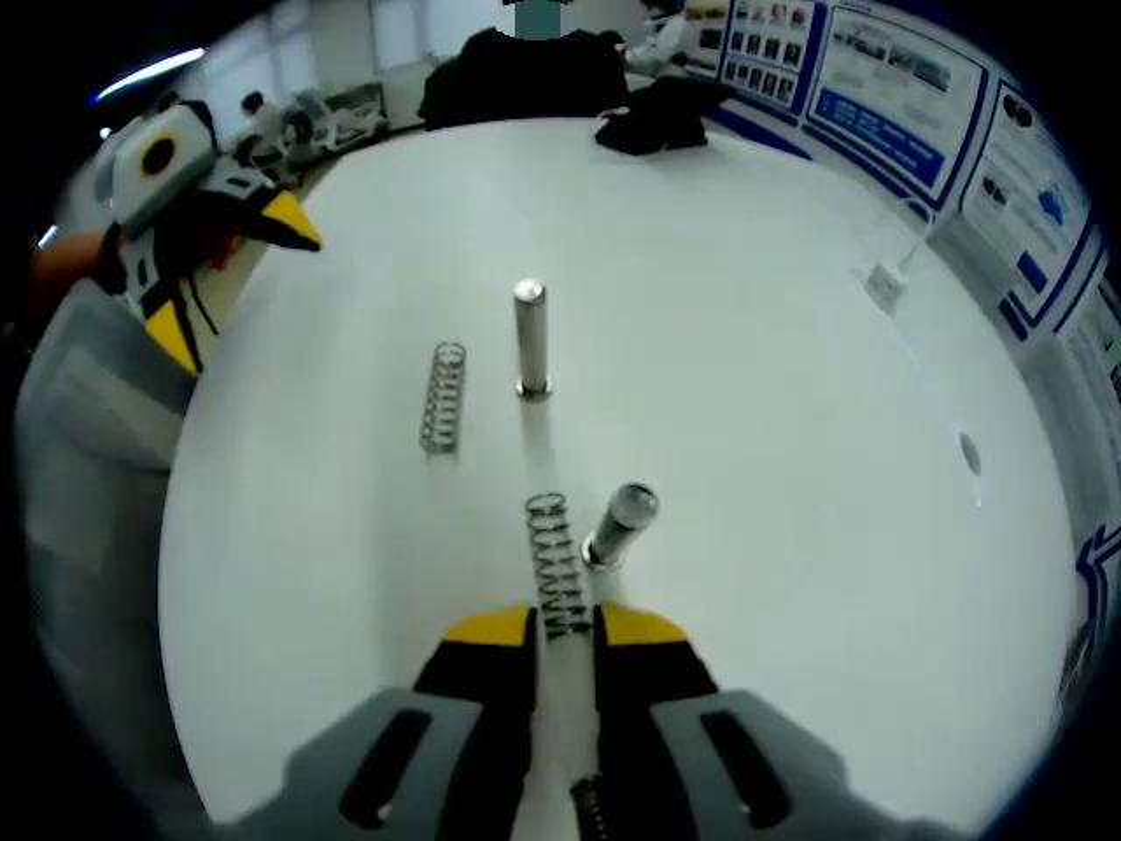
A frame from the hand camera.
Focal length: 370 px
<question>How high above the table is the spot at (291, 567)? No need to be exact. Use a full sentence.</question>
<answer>Measured up from the table, the spot at (291, 567) is at 0 cm.</answer>
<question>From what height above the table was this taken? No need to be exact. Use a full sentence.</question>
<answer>The lens's height over the table is 14 cm.</answer>
